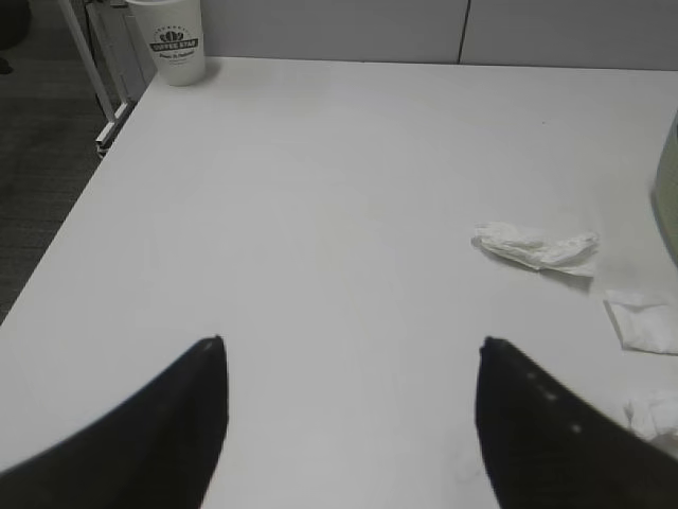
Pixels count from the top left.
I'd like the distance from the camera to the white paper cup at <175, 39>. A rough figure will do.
Approx. 60 cm.

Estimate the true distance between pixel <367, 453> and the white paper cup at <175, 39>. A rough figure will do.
Approx. 50 cm.

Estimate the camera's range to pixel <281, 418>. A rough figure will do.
Approx. 36 cm.

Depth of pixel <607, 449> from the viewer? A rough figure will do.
Approx. 8 cm.

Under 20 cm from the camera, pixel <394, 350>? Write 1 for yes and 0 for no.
0

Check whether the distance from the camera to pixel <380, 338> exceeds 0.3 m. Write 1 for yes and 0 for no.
1

